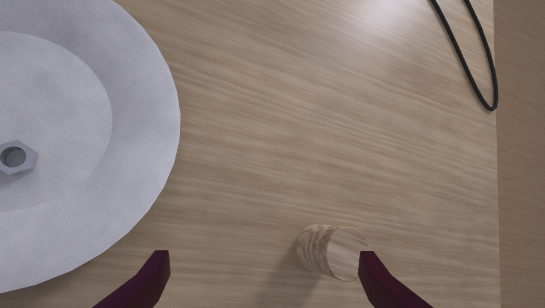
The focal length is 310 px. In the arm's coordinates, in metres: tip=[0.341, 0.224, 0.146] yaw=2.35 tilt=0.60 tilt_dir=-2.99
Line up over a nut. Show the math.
Nut: pixel (21, 168)
Going straight down, the gripper lands at: (223, 245)
Gap right in the picture ≈ -0.111 m
Gap up in the picture ≈ 0.045 m
Picture right, in the arm's axes = (cos(yaw), sin(yaw)) = (cos(2.35), sin(2.35)) = (-0.703, 0.711)
Picture up, in the arm's axes = (-sin(yaw), cos(yaw)) = (-0.711, -0.703)
Move = gap right × picture right + gap up × picture up = -0.111 × (-0.703, 0.711) + 0.045 × (-0.711, -0.703) = (0.046, -0.111) m
Target = tip + move = (0.341, 0.224) + (0.046, -0.111) = (0.387, 0.113) m
Length of the move = √(0.046² + (-0.111)²) = 0.120 m
Lined up before moving (within 0.02 m)? 0.120 ≥ 0.02, so no
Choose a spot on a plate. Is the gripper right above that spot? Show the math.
Plate: pixel (80, 133)
Going straight down, the gripper lands at: (223, 245)
Gap right in the picture ≈ -0.089 m
Gap up in the picture ≈ 0.068 m
Picture right, in the arm's axes = (cos(yaw), sin(yaw)) = (cos(2.35), sin(2.35)) = (-0.703, 0.711)
Picture up, in the arm's axes = (-sin(yaw), cos(yaw)) = (-0.711, -0.703)
Move = gap right × picture right + gap up × picture up = -0.089 × (-0.703, 0.711) + 0.068 × (-0.711, -0.703) = (0.014, -0.111) m
Target = tip + move = (0.341, 0.224) + (0.014, -0.111) = (0.355, 0.113) m
Length of the move = √(0.014² + (-0.111)²) = 0.112 m
Lined up (within 0.02 m)? 0.112 ≥ 0.02, so no
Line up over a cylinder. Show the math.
Cylinder: pixel (332, 250)
Going straight down, the gripper lands at: (223, 245)
Gap right in the picture ≈ 0.058 m
Gap up in the picture ≈ -0.001 m
Picture right, in the arm's axes = (cos(yaw), sin(yaw)) = (cos(2.35), sin(2.35)) = (-0.703, 0.711)
Picture up, in the arm's axes = (-sin(yaw), cos(yaw)) = (-0.711, -0.703)
Move = gap right × picture right + gap up × picture up = 0.058 × (-0.703, 0.711) + (-0.001) × (-0.711, -0.703) = (-0.040, 0.042) m
Target = tip + move = (0.341, 0.224) + (-0.040, 0.042) = (0.301, 0.266) m
Length of the move = √((-0.040)² + 0.042²) = 0.058 m
Lined up before moving (within 0.02 m)? 0.058 ≥ 0.02, so no
